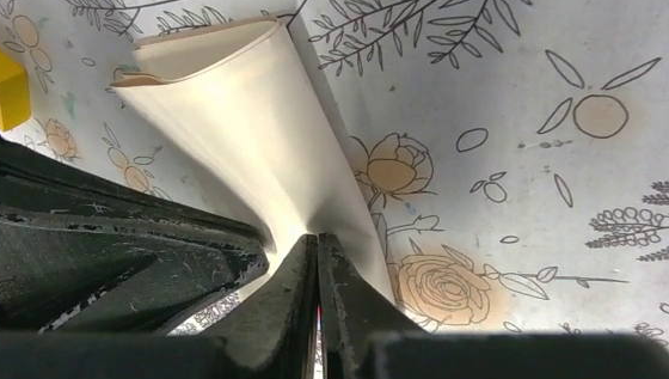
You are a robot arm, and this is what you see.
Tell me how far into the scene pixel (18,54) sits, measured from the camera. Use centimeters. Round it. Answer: About 18 cm
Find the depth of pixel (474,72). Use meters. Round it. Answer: About 0.10 m
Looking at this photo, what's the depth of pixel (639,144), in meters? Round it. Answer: About 0.10 m
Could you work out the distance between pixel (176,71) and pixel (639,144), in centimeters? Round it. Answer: About 11 cm
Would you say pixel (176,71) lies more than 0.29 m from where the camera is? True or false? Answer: False
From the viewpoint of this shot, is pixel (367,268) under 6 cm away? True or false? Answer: False
